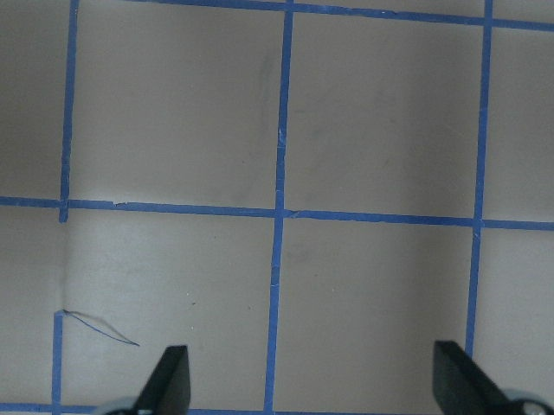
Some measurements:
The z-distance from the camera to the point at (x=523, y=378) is 19.4in.
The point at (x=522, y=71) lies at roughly 18.9in from the camera.
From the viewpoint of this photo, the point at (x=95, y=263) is 18.2in away.
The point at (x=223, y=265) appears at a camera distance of 18.5in.
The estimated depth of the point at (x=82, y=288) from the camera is 18.2in.
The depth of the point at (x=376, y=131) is 18.7in.
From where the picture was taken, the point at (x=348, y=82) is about 18.5in away.
